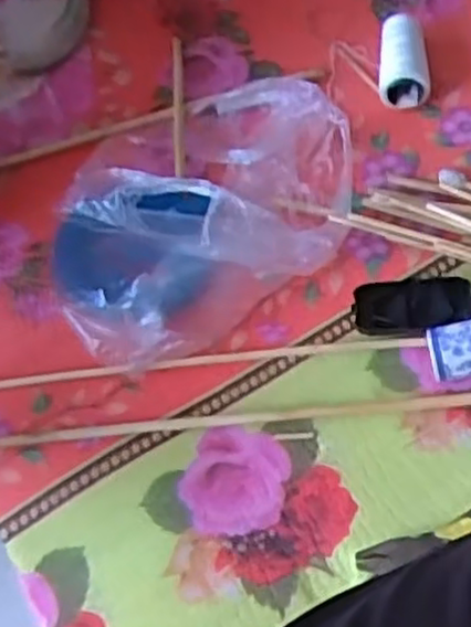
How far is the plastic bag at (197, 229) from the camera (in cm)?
79.2
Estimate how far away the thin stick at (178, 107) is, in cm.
90.0
